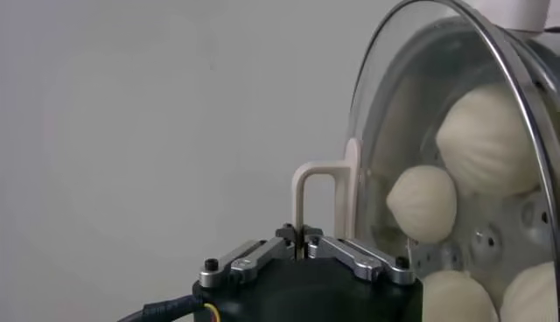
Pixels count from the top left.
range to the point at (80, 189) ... 55.1 centimeters
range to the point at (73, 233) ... 56.7 centimeters
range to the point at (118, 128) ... 53.0 centimeters
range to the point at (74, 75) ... 51.0 centimeters
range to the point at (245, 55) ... 51.0 centimeters
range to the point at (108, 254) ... 57.7 centimeters
